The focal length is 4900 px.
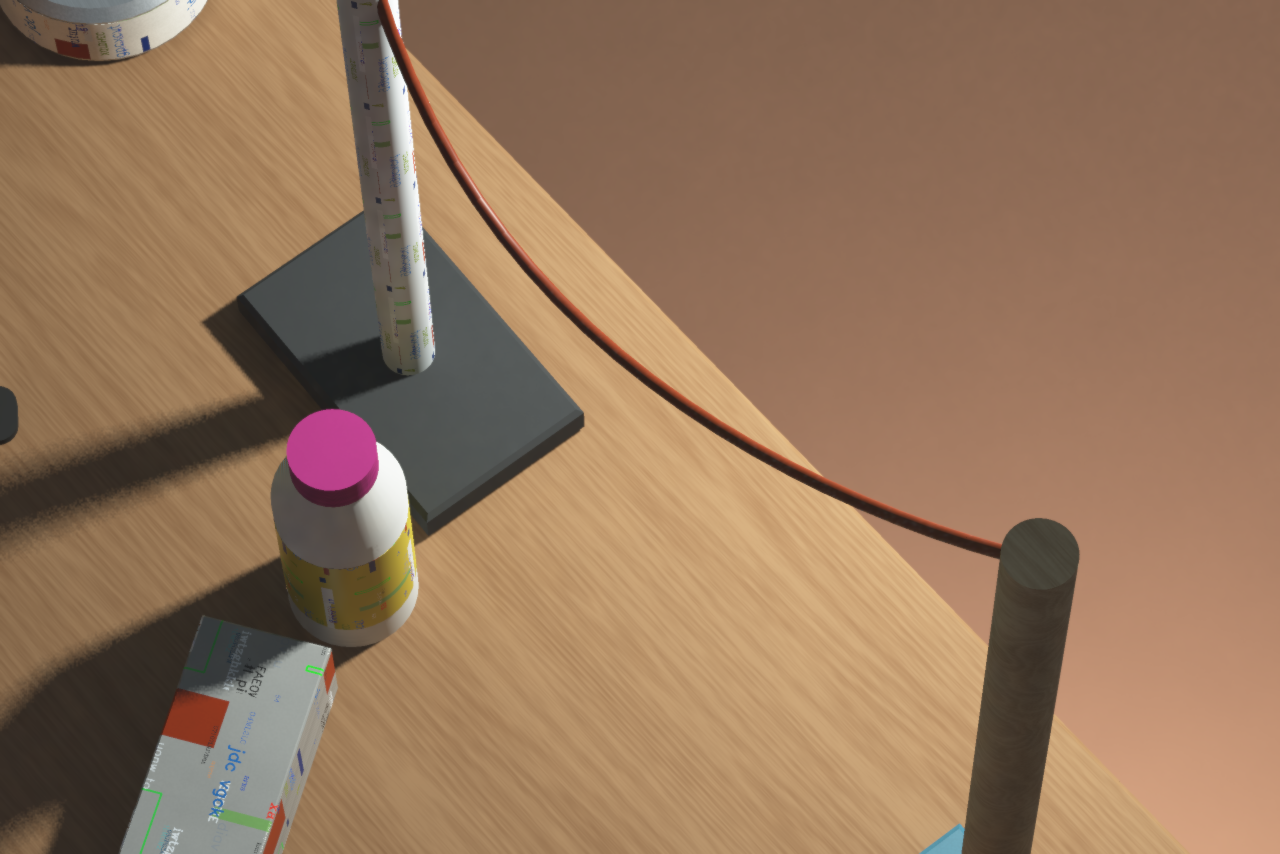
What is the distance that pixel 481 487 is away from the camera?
172.6 centimetres

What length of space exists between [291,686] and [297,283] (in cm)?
16.7

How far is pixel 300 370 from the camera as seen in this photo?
174.5 cm

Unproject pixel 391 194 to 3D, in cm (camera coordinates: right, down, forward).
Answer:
(-8.2, -7.7, 162.2)

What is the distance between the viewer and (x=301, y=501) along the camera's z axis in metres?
1.633

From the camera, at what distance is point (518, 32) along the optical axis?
8.350 feet

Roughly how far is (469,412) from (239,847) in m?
0.189

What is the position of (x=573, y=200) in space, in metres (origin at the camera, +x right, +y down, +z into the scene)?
(-0.034, -0.116, 2.501)

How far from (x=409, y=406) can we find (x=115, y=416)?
107 millimetres

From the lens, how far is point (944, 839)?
166.2cm

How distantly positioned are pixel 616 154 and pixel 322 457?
90.9cm

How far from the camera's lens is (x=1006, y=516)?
2.420 m

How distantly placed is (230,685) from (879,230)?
0.885m

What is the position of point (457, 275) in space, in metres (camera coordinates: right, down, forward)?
(-0.066, -0.054, 1.759)

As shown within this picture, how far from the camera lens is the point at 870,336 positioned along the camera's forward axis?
2465mm

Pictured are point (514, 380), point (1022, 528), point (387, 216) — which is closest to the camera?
point (1022, 528)

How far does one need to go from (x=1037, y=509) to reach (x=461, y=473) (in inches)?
29.30

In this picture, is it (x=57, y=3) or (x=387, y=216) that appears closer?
(x=387, y=216)

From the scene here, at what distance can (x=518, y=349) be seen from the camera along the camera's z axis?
1.745 meters

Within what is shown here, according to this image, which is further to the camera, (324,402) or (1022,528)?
(324,402)

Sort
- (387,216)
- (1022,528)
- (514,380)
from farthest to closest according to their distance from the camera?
(514,380) > (387,216) > (1022,528)

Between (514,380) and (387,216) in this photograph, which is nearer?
(387,216)

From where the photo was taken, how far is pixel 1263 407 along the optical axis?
244.5 cm
